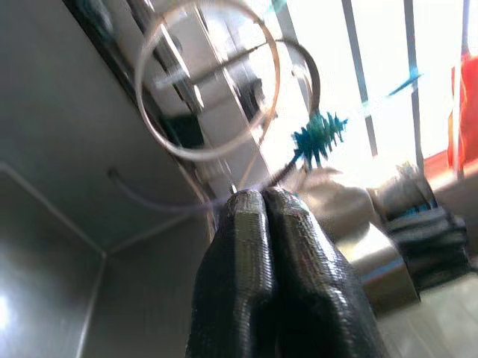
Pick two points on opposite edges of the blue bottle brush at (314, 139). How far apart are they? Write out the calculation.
Real size ≈ 7.7 cm
Endpoints: (299, 158), (336, 116)
Size in pixels = √((336 - 299)² + (158 - 116)²) = 56 px
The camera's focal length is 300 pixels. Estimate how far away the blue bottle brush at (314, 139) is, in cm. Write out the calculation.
Distance from the camera = focal length · real size / size in pixels = 300 · 7.7 / 56 = 41.2 cm
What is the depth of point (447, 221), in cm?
44.2
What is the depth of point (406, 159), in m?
0.566
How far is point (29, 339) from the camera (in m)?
0.373
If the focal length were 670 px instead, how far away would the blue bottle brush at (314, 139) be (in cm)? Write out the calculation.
Distance from the camera = focal length · real size / size in pixels = 670 · 7.7 / 56 = 92.1 cm
